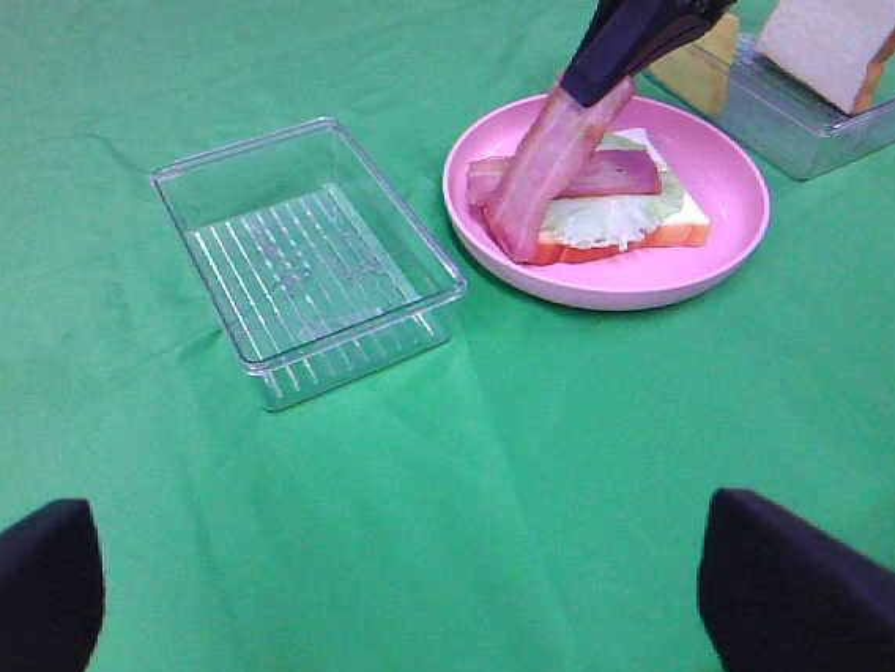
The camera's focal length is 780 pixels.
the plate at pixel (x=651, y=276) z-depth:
495 millimeters
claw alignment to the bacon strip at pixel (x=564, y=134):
102 millimeters to the right and 25 millimeters up
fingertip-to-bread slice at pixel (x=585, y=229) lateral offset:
124 millimeters to the right
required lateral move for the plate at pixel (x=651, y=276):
Right
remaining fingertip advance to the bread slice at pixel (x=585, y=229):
386 millimeters
